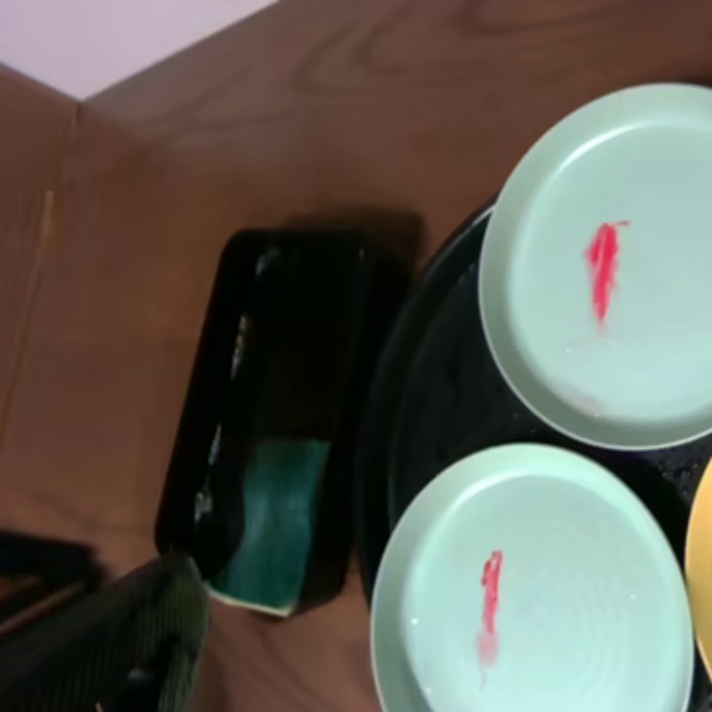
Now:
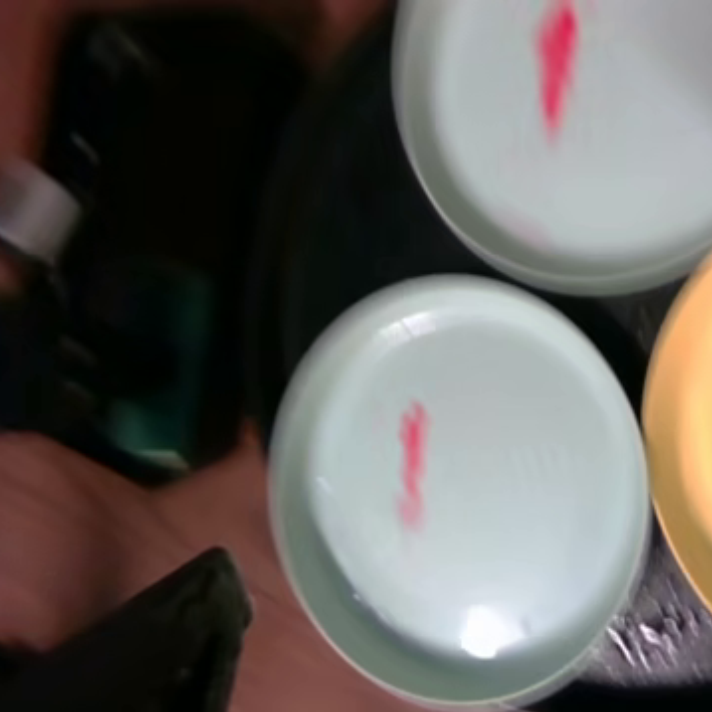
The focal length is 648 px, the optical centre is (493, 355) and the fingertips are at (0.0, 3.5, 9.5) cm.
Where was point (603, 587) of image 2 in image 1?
out of view
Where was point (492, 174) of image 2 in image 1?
[556, 359]
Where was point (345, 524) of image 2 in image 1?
[431, 658]
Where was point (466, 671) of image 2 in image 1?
out of view
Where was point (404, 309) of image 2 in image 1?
[485, 471]
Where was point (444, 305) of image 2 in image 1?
[517, 466]
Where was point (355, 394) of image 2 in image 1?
[443, 544]
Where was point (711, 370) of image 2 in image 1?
out of view
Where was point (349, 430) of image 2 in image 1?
[438, 576]
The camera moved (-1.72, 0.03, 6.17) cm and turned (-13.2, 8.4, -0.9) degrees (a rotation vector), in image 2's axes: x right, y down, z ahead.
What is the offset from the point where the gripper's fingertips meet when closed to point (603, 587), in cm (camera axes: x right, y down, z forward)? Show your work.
In image 1: out of view, so can't triangulate
Estimated depth: about 26.9 cm
Right of the camera = (x - centre x) * depth / focal length = (603 - 493) * 26.9 / 648 = 4.6 cm
Down from the camera = (y - centre y) * depth / focal length = (587 - 355) * 26.9 / 648 = 9.6 cm
From the fingertips = (right, down, depth) - fingertips = (4.6, 9.6, 26.9) - (0.0, 3.5, 9.5) = (4.6, 6.1, 17.4) cm
Between the fingers? no
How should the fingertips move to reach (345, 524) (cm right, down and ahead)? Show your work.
In image 1: (431, 658)
Lens distortion: small, but the parallax is too slight for a reliable depth
Estimated depth: about 32.0 cm
Right of the camera = (x - centre x) * depth / focal length = (345 - 493) * 32.0 / 648 = -7.3 cm
Down from the camera = (y - centre y) * depth / focal length = (524 - 355) * 32.0 / 648 = 8.3 cm
From the fingertips = (right, down, depth) - fingertips = (-7.3, 8.3, 32.0) - (0.0, 3.5, 9.5) = (-7.3, 4.8, 22.5) cm
Between the fingers? no
